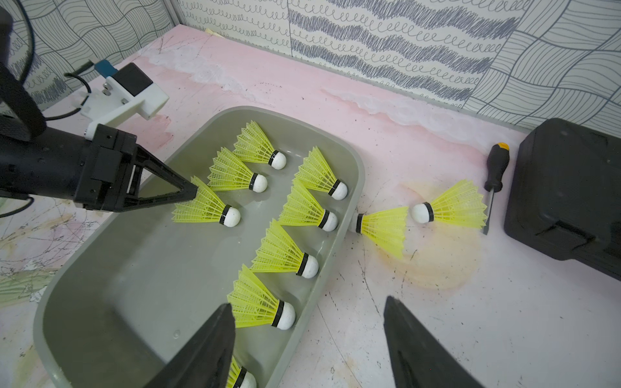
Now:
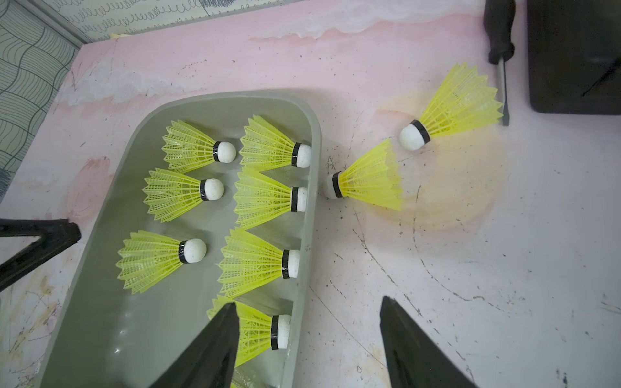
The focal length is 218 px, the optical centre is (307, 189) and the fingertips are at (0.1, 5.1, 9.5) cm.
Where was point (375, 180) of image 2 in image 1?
[392, 229]
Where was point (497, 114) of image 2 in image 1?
[482, 223]
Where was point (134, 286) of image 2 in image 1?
[177, 216]
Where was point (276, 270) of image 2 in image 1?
[294, 265]
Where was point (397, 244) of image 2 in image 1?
[388, 285]
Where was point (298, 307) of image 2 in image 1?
[311, 301]
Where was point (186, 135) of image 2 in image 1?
[258, 135]
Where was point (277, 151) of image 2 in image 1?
[324, 178]
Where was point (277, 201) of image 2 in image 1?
[313, 214]
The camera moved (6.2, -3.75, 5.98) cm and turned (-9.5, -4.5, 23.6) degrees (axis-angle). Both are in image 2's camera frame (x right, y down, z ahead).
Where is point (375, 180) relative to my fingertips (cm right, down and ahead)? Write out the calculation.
Same point in image 1: (392, 229)
Lens distortion: small
Corrected for the turn = (392, 229) rotated by (9.5, 4.5, -23.6) degrees = (414, 152)
Disparity in x = 414 − 375 = 39 px
Pixels from centre = 414 − 307 = 107 px
Depth = (focal length × move right − pixels from centre × move ahead) ÷ disparity = (218 × 6.2 − 107 × 5.98) ÷ 39 = (1351.6 − 639.86) ÷ 39 = 711.74 ÷ 39 = 18.2 cm
Right of the camera = (x − centre x) × depth ÷ focal length = (375 − 307) × 18.2 ÷ 218 = 5.7 cm
Down from the camera = (y − centre y) × depth ÷ focal length = (180 − 189) × 18.2 ÷ 218 = -0.8 cm
Offset = (right, down, depth) − fingertips = (5.7, -0.8, 18.2) − (0.1, 5.1, 9.5) = (5.6, -5.9, 8.7) cm
Would closing now pinch that exact spot? no
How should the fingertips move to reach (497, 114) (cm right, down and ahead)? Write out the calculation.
Same point in image 1: (482, 223)
Lens distortion: small
Corrected for the turn = (482, 223) rotated by (9.5, 4.5, -23.6) degrees = (506, 106)
Disparity in x = 506 − 497 = 9 px, too small to triangulate
Depth by eye ≈ 18.3 cm
Right of the camera ≈ 16.1 cm
Down from the camera ≈ -5.9 cm
Offset = (right, down, depth) − fingertips = (16.1, -5.9, 18.3) − (0.1, 5.1, 9.5) = (16.0, -11.0, 8.8) cm
Would closing now pinch that exact spot? no
